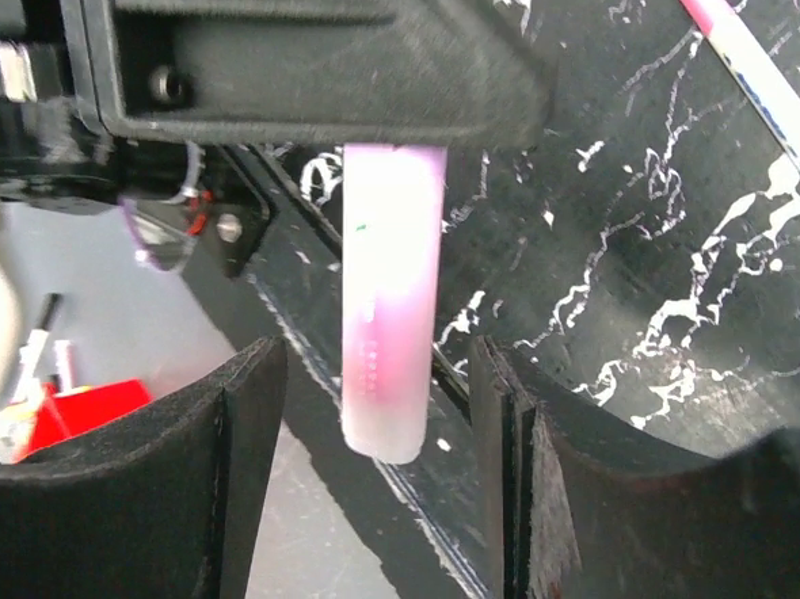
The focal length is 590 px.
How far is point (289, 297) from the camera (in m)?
0.398
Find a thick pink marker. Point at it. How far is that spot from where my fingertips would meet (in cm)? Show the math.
Where the fingertips would meet: at (376, 347), depth ~ 14.9 cm
Thick pink marker: at (393, 175), depth ~ 12.6 cm
Ahead = object depth - fingertip depth = 12.6 - 14.9 = -2.3 cm
Right of the fingertips ~ 0.5 cm
Down from the fingertips ~ -3.9 cm
Total distance = sqrt(ahead**2 + right**2 + down**2) = sqrt((-2.3)**2 + 0.5**2 + (-3.9)**2) = 4.6 cm
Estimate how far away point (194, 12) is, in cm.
11.2
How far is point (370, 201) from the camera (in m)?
0.129
